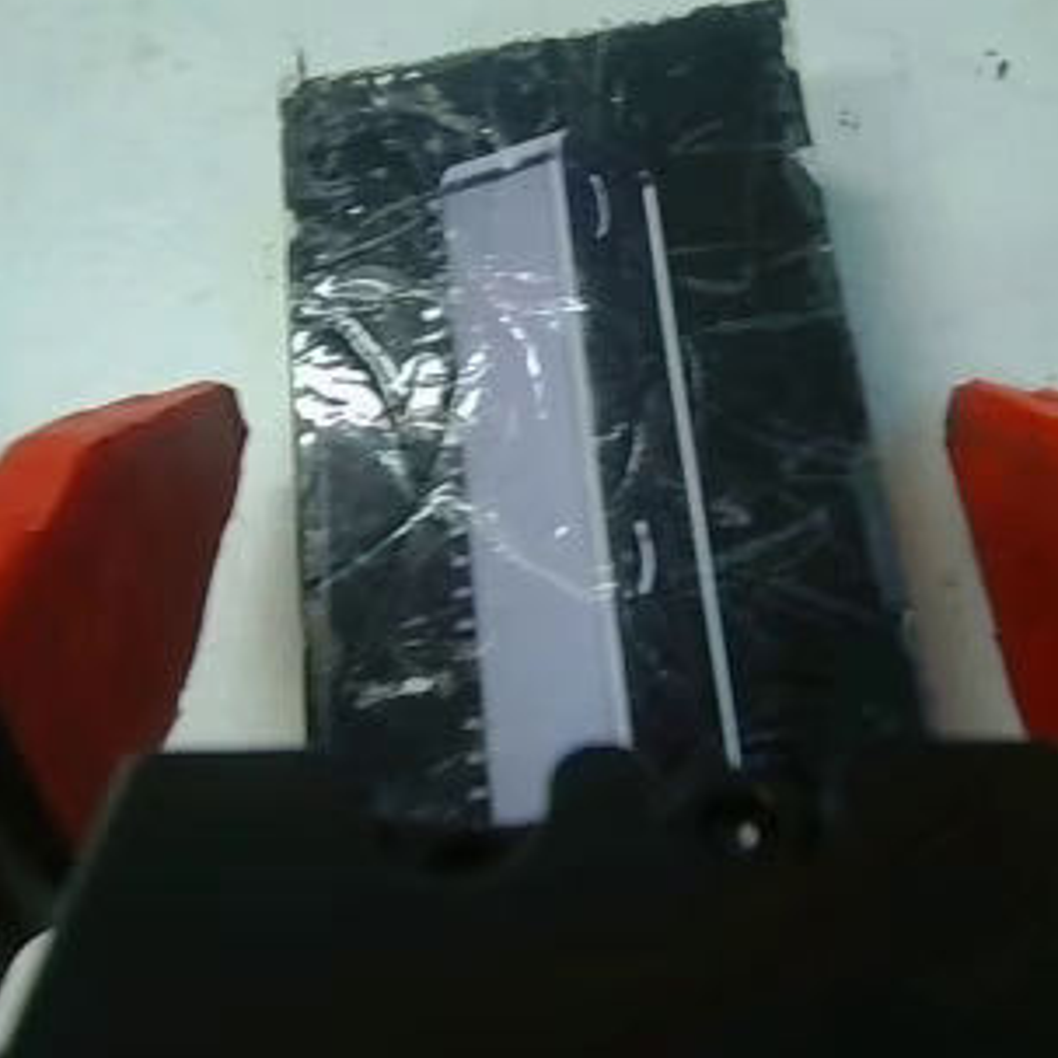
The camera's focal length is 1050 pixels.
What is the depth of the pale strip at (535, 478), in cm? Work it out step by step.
True span: about 1.3 cm
Opposite edges: (467, 484), (599, 473)
Span in pixels = sqrt((599 - 467)^2 + (484 - 473)^2) = 132 px
Distance from the camera = focal length * true span / span in pixels = 1050 * 1.3 / 132 = 10.3 cm
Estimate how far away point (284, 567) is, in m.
0.127
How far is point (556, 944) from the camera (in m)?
0.050
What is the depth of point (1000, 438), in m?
0.103
